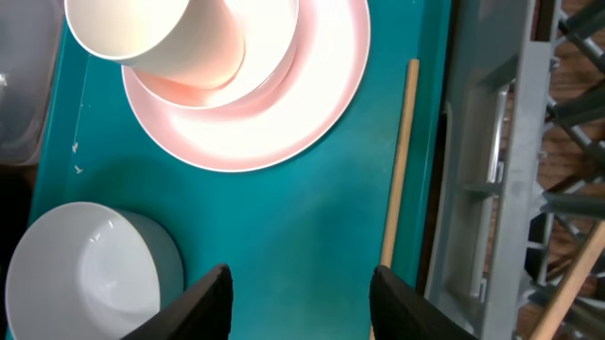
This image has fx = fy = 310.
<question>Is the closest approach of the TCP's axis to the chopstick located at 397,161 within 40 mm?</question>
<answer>no</answer>
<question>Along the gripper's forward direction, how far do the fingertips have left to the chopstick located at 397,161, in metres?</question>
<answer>Looks like 0.121 m.</answer>
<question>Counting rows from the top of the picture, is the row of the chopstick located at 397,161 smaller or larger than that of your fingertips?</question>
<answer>The row number is smaller for the chopstick located at 397,161.</answer>
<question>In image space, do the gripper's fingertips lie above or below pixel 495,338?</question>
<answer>The gripper's fingertips appear above pixel 495,338 in the picture.</answer>
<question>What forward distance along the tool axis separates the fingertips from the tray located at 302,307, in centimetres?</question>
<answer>Roughly 8.6 cm.</answer>
